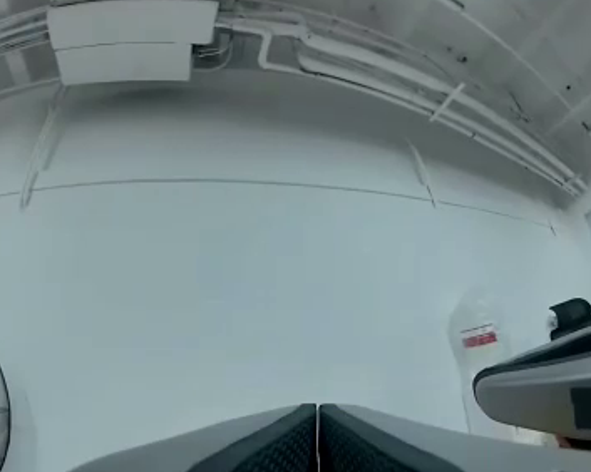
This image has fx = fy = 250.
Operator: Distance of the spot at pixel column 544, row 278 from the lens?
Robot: About 1836 mm.
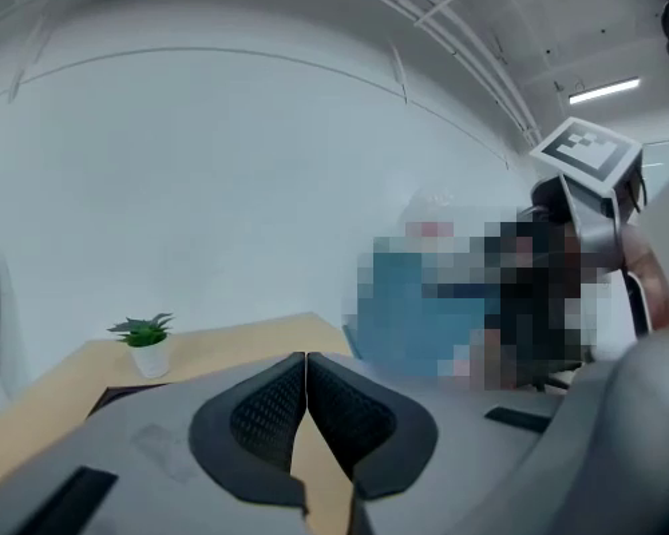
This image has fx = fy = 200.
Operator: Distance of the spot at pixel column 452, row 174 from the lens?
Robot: About 1505 mm.
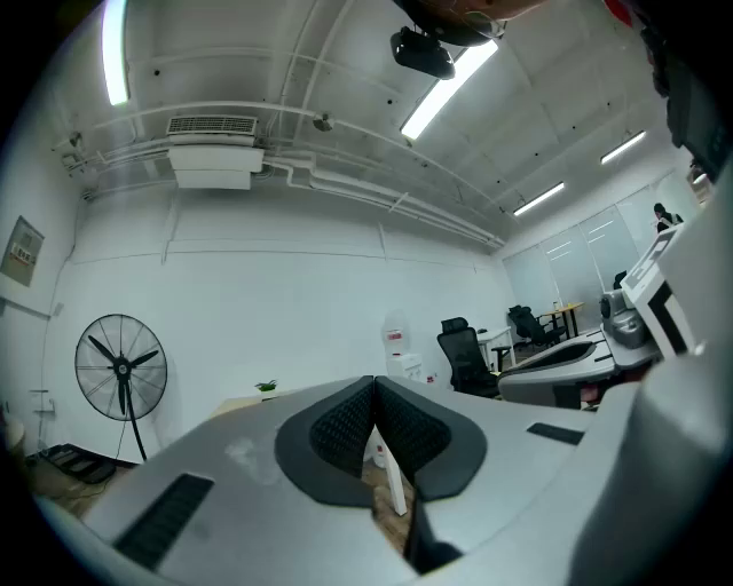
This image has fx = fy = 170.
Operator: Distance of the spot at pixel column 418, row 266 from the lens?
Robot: About 2597 mm.
